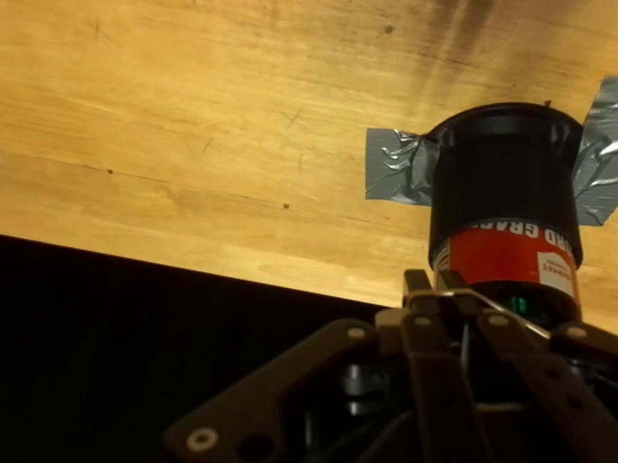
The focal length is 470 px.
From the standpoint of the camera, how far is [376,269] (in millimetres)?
434

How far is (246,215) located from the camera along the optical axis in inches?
15.49

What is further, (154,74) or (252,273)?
(252,273)

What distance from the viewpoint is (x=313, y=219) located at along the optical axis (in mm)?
382

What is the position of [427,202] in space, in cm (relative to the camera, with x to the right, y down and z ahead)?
(8.5, -2.1, 33.5)

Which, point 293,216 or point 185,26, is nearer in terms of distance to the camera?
point 185,26

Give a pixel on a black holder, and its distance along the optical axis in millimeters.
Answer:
(502, 173), 239 millimeters

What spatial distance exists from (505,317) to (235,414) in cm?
7.6

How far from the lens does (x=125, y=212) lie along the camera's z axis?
425 mm

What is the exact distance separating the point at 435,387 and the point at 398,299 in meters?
0.40

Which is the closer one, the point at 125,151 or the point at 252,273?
the point at 125,151

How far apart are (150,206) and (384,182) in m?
0.20

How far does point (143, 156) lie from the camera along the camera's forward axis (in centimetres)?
35.0

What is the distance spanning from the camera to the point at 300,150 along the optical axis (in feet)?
1.02

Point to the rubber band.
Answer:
(486, 299)

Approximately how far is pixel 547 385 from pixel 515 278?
0.12 meters

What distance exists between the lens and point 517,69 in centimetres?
22.9

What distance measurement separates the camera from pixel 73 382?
2.086ft

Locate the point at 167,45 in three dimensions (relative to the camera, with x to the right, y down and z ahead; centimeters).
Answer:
(-7.5, -10.0, 26.0)

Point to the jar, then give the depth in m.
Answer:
[508,257], 0.212 m
